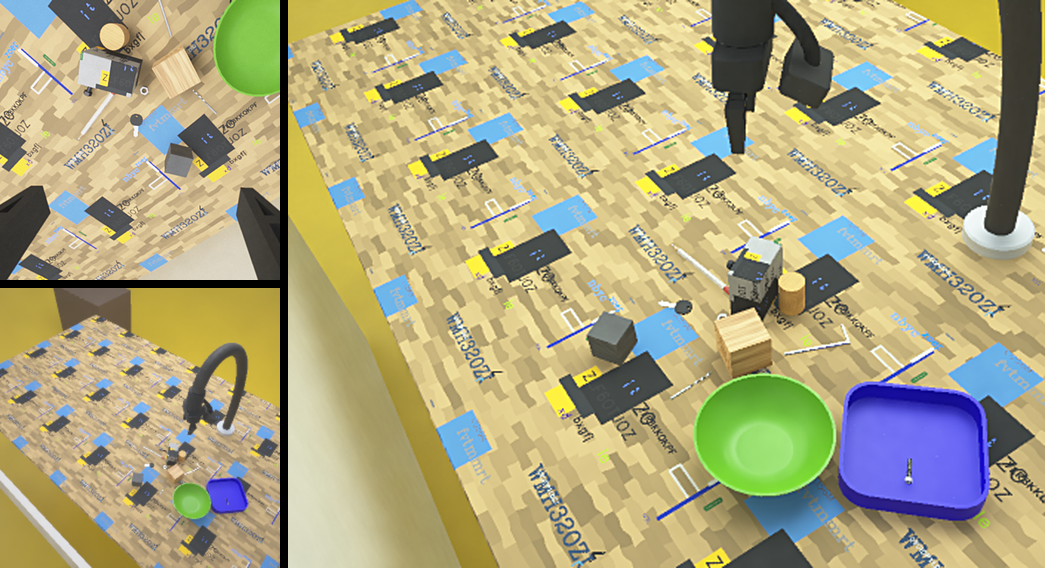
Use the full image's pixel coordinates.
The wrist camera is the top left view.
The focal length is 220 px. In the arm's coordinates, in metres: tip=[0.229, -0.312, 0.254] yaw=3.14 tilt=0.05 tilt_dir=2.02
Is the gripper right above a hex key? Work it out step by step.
Hex key: pixel (165, 17)
Going straight down, the gripper lands at: (161, 66)
Error right in the picture ≈ 0.006 m
Error up in the picture ≈ 0.063 m
Picture right, in the arm's axes = (cos(yaw), sin(yaw)) = (cos(3.14), sin(3.14)) = (-1.000, 0.002)
Picture up, in the arm's axes = (-sin(yaw), cos(yaw)) = (-0.002, -1.000)
Move = error right × picture right + error up × picture up = 0.006 × (-1.000, 0.002) + 0.063 × (-0.002, -1.000) = (-0.006, -0.063) m
Goal = tip + move = (0.229, -0.312) + (-0.006, -0.063) = (0.223, -0.375) m
Distance to move = √((-0.006)² + (-0.063)²) = 0.063 m
Lined up (within 0.02 m)? 0.063 ≥ 0.02, so no
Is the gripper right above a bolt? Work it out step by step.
Bolt: pixel (88, 91)
Going straight down, the gripper lands at: (161, 66)
Error right in the picture ≈ -0.126 m
Error up in the picture ≈ -0.048 m
Picture right, in the arm's axes = (cos(yaw), sin(yaw)) = (cos(3.14), sin(3.14)) = (-1.000, 0.002)
Picture up, in the arm's axes = (-sin(yaw), cos(yaw)) = (-0.002, -1.000)
Move = error right × picture right + error up × picture up = -0.126 × (-1.000, 0.002) + (-0.048) × (-0.002, -1.000) = (0.126, 0.048) m
Goal = tip + move = (0.229, -0.312) + (0.126, 0.048) = (0.355, -0.264) m
Distance to move = √(0.126² + 0.048²) = 0.135 m
Lined up (within 0.02 m)? 0.135 ≥ 0.02, so no
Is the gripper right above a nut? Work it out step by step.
Nut: pixel (144, 93)
Going straight down, the gripper lands at: (161, 66)
Error right in the picture ≈ -0.032 m
Error up in the picture ≈ -0.051 m
Picture right, in the arm's axes = (cos(yaw), sin(yaw)) = (cos(3.14), sin(3.14)) = (-1.000, 0.002)
Picture up, in the arm's axes = (-sin(yaw), cos(yaw)) = (-0.002, -1.000)
Move = error right × picture right + error up × picture up = -0.032 × (-1.000, 0.002) + (-0.051) × (-0.002, -1.000) = (0.032, 0.051) m
Goal = tip + move = (0.229, -0.312) + (0.032, 0.051) = (0.261, -0.261) m
Distance to move = √(0.032² + 0.051²) = 0.060 m
Lined up (within 0.02 m)? 0.060 ≥ 0.02, so no
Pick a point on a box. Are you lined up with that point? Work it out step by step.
Box: pixel (109, 70)
Going straight down, the gripper lands at: (161, 66)
Error right in the picture ≈ -0.069 m
Error up in the picture ≈ -0.001 m
Picture right, in the arm's axes = (cos(yaw), sin(yaw)) = (cos(3.14), sin(3.14)) = (-1.000, 0.002)
Picture up, in the arm's axes = (-sin(yaw), cos(yaw)) = (-0.002, -1.000)
Move = error right × picture right + error up × picture up = -0.069 × (-1.000, 0.002) + (-0.001) × (-0.002, -1.000) = (0.069, 0.001) m
Goal = tip + move = (0.229, -0.312) + (0.069, 0.001) = (0.298, -0.311) m
Distance to move = √(0.069² + 0.001²) = 0.069 m
Lined up (within 0.02 m)? 0.069 ≥ 0.02, so no
